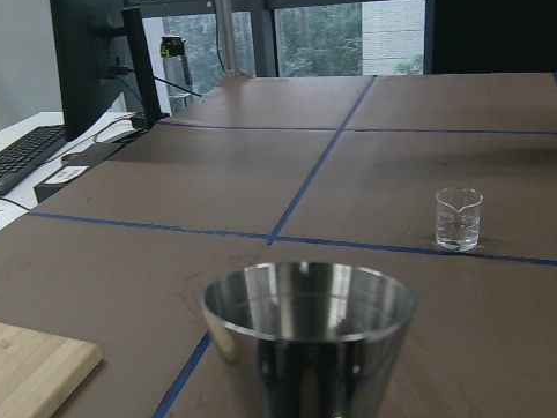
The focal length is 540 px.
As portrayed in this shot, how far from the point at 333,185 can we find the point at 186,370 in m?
0.401

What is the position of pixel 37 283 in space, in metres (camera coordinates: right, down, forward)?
(-0.286, 0.089, 0.632)

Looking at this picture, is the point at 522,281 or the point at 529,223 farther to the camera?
the point at 529,223

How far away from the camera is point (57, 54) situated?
93.0 centimetres

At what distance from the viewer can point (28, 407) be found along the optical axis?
43.5 centimetres

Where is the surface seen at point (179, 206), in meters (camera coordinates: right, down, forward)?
(-0.145, -0.004, 0.784)

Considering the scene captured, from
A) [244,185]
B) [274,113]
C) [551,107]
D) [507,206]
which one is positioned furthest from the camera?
[274,113]

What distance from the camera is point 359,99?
1181 millimetres

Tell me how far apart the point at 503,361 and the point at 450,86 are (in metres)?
0.868

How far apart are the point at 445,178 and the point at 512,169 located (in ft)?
0.328

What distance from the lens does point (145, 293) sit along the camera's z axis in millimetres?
594

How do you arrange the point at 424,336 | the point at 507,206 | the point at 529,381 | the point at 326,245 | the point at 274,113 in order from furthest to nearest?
the point at 274,113 > the point at 507,206 > the point at 326,245 > the point at 424,336 > the point at 529,381

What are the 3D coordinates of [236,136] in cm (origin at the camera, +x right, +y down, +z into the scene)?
(-8.2, -14.0, 103.8)

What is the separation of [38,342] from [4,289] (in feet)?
0.511

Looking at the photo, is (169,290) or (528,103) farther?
(528,103)

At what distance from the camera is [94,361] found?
1.613 feet

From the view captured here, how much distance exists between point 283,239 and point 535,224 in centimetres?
30.2

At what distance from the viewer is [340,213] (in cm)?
72.2

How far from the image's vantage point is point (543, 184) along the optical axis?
2.440 ft

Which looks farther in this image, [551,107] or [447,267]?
[551,107]

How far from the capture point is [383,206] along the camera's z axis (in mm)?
729

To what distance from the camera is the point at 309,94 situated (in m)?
1.258

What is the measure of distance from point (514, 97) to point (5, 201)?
1.070 metres
